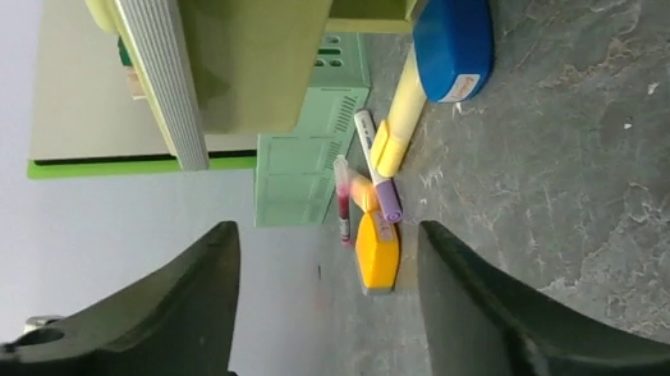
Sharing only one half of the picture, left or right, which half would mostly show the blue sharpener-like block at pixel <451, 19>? right
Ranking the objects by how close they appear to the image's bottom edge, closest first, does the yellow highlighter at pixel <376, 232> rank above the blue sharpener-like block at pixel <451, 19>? yes
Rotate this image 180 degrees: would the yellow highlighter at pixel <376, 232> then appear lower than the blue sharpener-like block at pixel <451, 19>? no
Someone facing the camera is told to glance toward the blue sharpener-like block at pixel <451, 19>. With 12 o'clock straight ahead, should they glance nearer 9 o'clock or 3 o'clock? 9 o'clock
